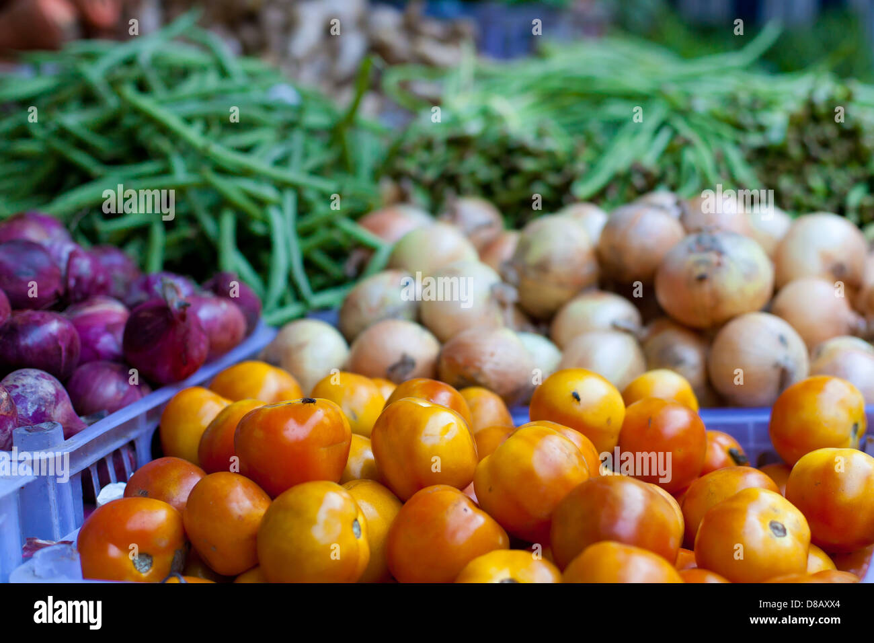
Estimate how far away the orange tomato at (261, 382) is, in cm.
75.1
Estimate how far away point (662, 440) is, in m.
0.666
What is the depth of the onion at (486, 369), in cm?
83.4
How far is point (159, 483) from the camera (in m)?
0.630
